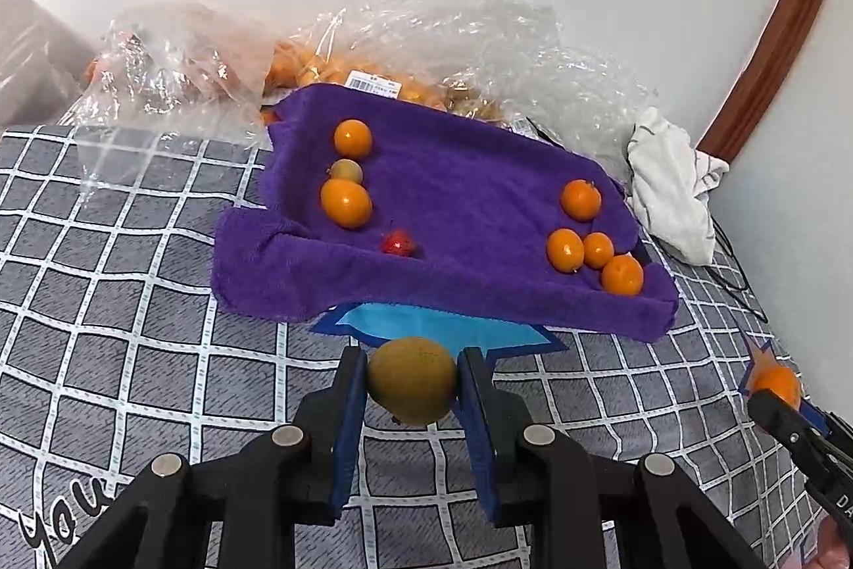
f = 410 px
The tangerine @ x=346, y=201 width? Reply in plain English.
1.5 inches wide.
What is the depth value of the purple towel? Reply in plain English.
Roughly 14.4 inches from the viewpoint.
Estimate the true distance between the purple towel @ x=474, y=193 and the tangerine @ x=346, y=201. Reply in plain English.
Best guess: 5.6 inches.
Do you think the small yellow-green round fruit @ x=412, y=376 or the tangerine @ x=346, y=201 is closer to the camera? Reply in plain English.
The small yellow-green round fruit is the nearer one.
